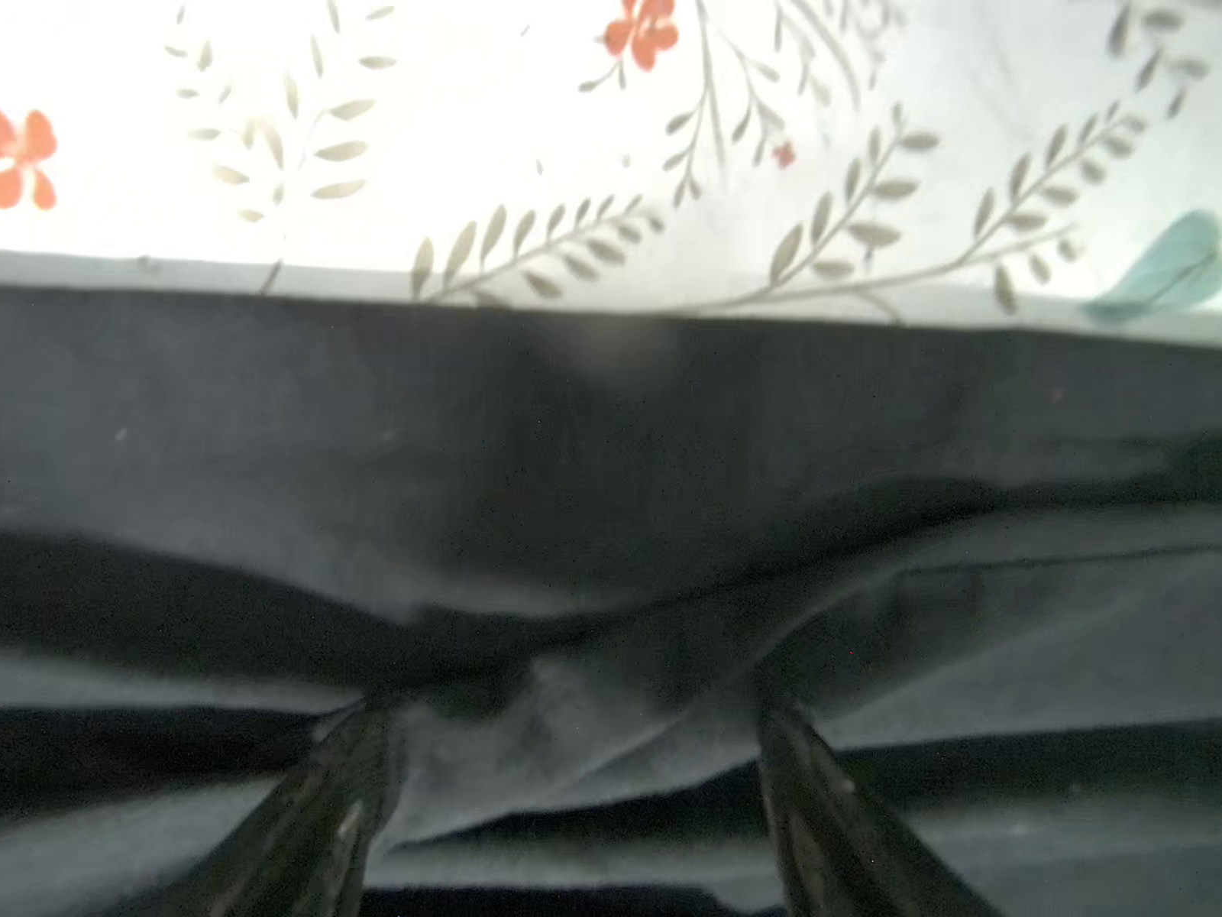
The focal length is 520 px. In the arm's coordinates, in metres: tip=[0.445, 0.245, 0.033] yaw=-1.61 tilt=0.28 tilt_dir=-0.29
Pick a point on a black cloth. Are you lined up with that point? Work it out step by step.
Black cloth: pixel (224, 513)
Spot straight below the gripper: (569, 697)
Offset right in the image ≈ -0.064 m
Offset up in the image ≈ 0.038 m
Image right, in the arm's axes = (cos(yaw), sin(yaw)) = (cos(-1.61), sin(-1.61)) = (-0.039, -0.999)
Image up, in the arm's axes = (-sin(yaw), cos(yaw)) = (0.999, -0.039)
Move = offset right × image right + offset up × image up = -0.064 × (-0.039, -0.999) + 0.038 × (0.999, -0.039) = (0.040, 0.062) m
Goal = tip + move = (0.445, 0.245) + (0.040, 0.062) = (0.485, 0.307) m
Length of the move = √(0.040² + 0.062²) = 0.074 m
Lined up (within 0.02 m)? 0.074 ≥ 0.02, so no
